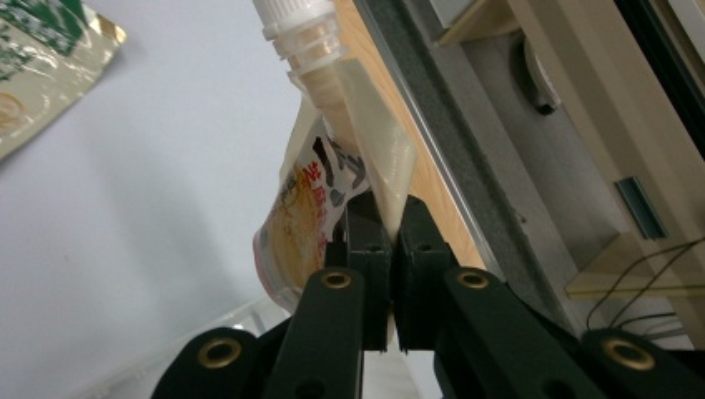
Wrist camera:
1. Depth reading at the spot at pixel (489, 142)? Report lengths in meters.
1.48 metres
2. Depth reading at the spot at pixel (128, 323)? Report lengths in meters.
0.28 metres
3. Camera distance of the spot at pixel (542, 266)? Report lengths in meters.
1.41 metres
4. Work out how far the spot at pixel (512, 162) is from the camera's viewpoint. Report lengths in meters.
1.50 metres
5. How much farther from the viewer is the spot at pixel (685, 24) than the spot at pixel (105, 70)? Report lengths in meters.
0.38 metres
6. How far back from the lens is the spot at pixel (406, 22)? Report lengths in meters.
1.46 metres
